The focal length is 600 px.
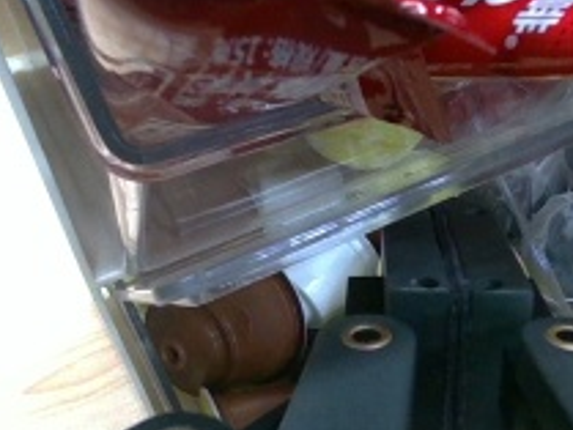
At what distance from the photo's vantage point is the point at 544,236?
20.6cm

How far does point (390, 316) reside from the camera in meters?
0.087

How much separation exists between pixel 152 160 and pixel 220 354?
4.93 inches

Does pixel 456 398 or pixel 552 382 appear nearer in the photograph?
pixel 552 382

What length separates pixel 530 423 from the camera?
72mm

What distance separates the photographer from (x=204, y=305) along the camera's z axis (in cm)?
18.9

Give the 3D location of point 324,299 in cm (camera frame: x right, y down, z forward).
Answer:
(1.3, 2.9, 19.9)

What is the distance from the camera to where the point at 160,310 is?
187 mm

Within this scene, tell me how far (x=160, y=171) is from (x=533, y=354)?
0.163 ft

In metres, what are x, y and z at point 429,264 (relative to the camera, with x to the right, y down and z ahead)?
(0.023, 0.008, 0.093)

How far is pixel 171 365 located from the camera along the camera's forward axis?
184mm

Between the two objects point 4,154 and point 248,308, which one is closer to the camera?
point 248,308

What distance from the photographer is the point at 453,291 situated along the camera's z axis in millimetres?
84

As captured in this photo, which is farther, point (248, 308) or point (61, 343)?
point (61, 343)

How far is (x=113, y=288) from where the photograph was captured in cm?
15.1

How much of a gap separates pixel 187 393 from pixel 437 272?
0.120 meters

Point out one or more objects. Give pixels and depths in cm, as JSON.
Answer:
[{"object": "brown capsule", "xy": [228, 330], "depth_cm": 18.7}]
